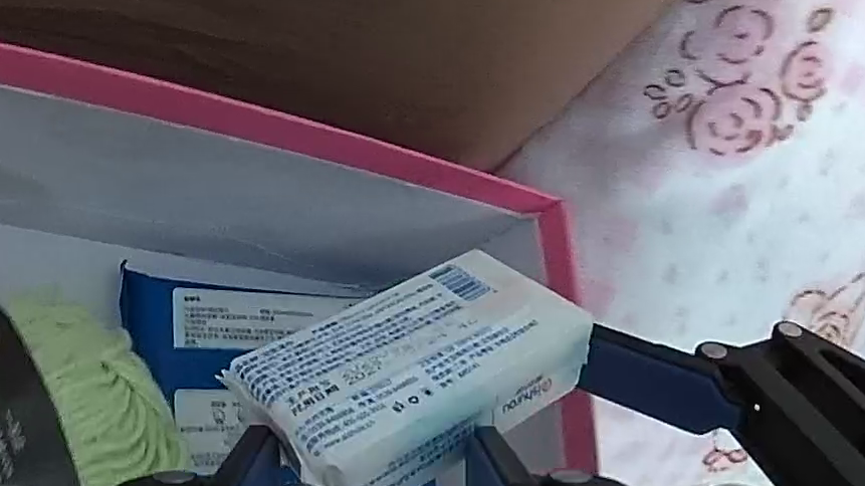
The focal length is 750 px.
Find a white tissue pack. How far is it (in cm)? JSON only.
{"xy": [413, 381], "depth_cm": 16.1}
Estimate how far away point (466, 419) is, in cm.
16.0
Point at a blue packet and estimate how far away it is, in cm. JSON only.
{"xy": [182, 340], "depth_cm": 25.0}
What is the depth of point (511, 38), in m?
0.226
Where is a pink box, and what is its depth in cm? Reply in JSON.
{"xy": [201, 119], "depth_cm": 18.9}
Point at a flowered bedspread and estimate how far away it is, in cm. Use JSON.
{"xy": [864, 131], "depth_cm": 27.6}
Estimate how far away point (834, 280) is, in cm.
32.8
